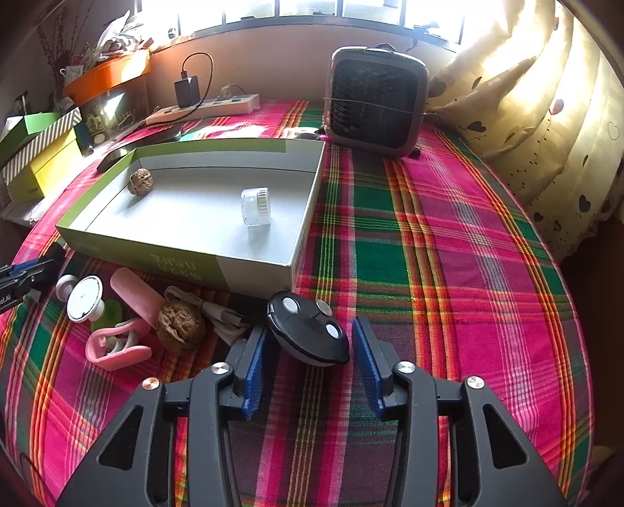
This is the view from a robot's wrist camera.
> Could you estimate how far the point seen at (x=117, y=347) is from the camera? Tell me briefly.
Roughly 9.8 centimeters from the viewpoint.
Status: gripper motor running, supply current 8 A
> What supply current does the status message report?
The supply current is reported as 8 A.
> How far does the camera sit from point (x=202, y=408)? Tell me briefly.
Depth: 5.3 centimeters.
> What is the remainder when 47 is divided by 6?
The remainder is 5
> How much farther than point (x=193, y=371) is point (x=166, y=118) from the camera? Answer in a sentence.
Point (x=166, y=118) is farther by 26.3 centimeters.
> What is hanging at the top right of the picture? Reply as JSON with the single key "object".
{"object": "curtain"}
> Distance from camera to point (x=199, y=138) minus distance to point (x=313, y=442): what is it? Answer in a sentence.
Point (x=199, y=138) is 20.7 centimeters farther back.
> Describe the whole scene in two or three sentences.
A table with a bright, colourful plaid cloth stands by a sunlit window with a pale patterned curtain. An open, shallow box with green sides holds a small brown ball and a clear plastic item, and other small objects lie in front of it. Two dark gripper fingers reach in from the bottom on either side of a rounded black object.
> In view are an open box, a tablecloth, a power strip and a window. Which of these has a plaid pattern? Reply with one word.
Tablecloth
